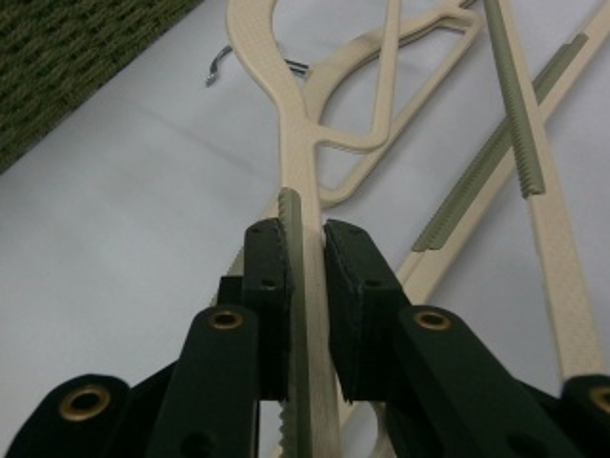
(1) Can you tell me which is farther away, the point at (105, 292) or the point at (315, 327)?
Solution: the point at (105, 292)
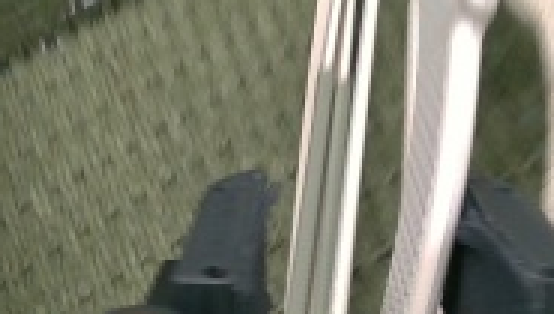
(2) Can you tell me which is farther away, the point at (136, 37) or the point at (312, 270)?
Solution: the point at (136, 37)
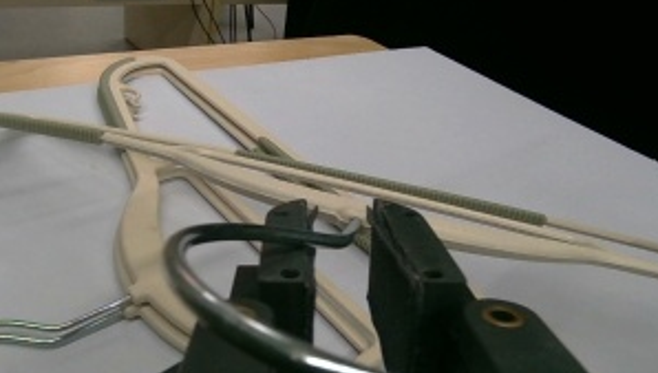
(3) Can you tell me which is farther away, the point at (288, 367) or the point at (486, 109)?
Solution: the point at (486, 109)
